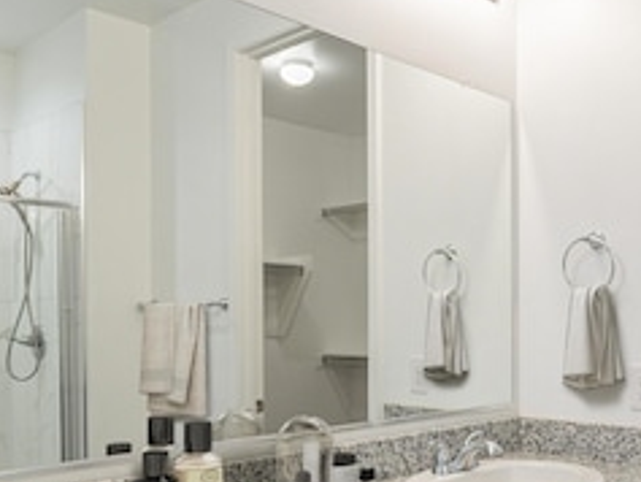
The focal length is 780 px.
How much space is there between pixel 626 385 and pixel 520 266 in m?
0.47

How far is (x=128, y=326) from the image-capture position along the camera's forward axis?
153 centimetres

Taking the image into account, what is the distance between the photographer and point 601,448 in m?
1.90

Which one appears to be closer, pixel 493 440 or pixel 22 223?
pixel 22 223

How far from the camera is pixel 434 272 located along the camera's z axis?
6.81ft

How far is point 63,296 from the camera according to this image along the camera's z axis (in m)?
1.48

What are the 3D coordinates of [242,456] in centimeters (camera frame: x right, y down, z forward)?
(-15, 44, 159)

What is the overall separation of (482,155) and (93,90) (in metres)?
1.06

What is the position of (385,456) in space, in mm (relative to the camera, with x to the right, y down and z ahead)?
(160, 518, 1828)

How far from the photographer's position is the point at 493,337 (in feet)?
6.97

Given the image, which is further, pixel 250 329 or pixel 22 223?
pixel 250 329

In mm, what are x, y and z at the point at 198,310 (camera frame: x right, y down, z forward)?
(-229, 144, 1620)

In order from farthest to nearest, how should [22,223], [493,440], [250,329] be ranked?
[493,440]
[250,329]
[22,223]

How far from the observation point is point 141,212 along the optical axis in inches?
61.7

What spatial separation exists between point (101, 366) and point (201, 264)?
0.93ft

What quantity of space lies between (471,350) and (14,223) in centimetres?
117

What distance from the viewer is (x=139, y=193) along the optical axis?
5.16 ft

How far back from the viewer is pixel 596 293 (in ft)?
6.22

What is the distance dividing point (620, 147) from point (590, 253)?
0.29m

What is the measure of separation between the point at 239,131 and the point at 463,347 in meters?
0.82

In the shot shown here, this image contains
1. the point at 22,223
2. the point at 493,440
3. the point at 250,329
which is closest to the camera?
the point at 22,223

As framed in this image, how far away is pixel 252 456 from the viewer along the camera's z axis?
160cm

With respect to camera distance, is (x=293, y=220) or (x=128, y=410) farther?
(x=293, y=220)
